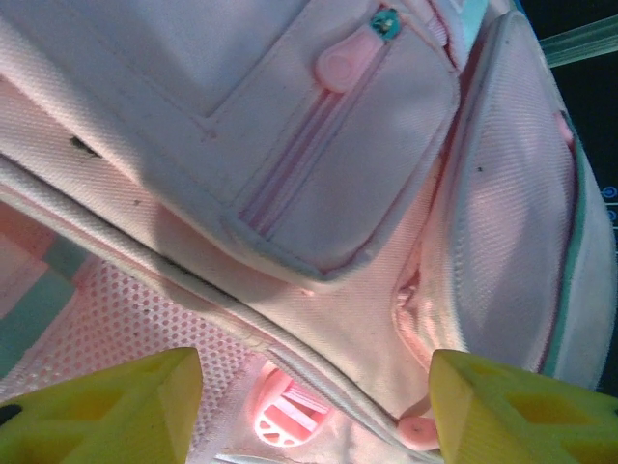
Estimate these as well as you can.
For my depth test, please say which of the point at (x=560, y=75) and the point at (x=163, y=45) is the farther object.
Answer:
The point at (x=560, y=75)
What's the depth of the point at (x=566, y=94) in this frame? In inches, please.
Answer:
25.2 inches
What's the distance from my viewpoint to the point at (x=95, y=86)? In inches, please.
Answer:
3.2 inches
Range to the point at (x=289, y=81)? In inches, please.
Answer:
4.4 inches
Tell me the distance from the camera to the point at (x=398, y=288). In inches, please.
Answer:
5.4 inches
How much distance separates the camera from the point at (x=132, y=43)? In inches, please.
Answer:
3.5 inches
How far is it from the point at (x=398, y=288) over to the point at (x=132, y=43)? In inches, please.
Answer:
4.4 inches
